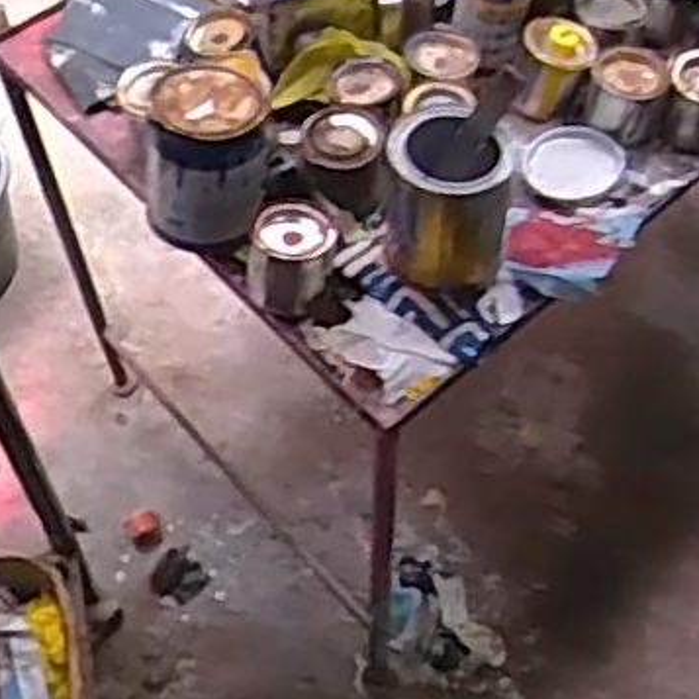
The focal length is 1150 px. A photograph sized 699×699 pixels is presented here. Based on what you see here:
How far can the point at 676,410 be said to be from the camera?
1730 mm

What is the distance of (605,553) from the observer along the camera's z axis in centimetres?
161.8

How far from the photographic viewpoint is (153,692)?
4.932 feet

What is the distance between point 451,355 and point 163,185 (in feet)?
0.925

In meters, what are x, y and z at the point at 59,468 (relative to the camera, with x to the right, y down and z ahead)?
(-0.402, 0.164, 1.608)

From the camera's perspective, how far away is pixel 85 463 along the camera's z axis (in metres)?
1.616

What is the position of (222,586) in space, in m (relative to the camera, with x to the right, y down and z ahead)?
(-0.170, 0.315, 1.563)

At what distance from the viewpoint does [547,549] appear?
1.613 meters

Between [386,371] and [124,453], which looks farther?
[124,453]

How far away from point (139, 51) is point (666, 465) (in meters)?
0.994

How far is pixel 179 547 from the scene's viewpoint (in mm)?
1592

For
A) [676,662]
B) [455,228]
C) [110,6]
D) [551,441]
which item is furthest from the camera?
[551,441]

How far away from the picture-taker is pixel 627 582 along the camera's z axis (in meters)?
1.597

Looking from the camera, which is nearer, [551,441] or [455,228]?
[455,228]

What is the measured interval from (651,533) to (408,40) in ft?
2.849

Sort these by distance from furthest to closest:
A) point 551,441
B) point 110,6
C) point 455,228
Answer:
point 551,441
point 110,6
point 455,228

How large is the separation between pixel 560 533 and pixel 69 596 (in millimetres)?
680

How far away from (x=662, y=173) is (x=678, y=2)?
0.224 metres

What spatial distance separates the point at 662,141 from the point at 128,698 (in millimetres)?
957

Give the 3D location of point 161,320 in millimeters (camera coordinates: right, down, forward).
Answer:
(-292, -46, 1781)

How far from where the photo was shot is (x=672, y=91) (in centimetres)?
107.2

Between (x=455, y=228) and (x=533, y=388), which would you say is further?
(x=533, y=388)

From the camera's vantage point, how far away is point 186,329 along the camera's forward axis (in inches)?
69.98
